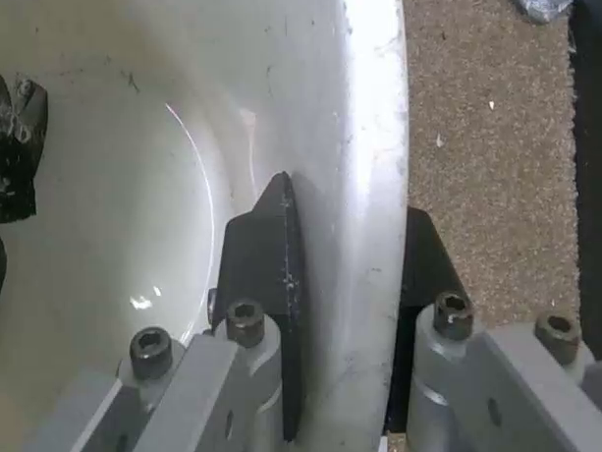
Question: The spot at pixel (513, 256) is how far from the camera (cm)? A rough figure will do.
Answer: I'd say 39 centimetres.

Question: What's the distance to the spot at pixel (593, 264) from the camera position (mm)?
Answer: It's about 386 millimetres away.

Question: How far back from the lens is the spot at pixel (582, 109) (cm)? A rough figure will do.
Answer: Approximately 40 centimetres.

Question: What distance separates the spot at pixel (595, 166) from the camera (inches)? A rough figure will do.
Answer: Approximately 15 inches.

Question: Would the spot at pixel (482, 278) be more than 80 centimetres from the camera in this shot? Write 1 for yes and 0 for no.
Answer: 0

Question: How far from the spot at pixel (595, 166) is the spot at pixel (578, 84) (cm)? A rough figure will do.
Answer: approx 6 centimetres

